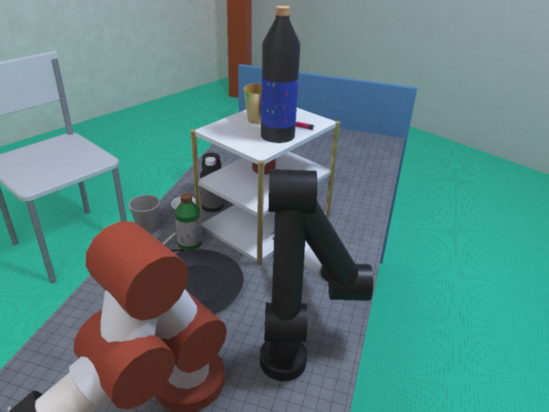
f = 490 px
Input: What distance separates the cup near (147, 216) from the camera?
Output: 1.36m
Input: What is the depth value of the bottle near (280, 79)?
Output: 1.13m
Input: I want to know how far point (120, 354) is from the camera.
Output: 0.72m
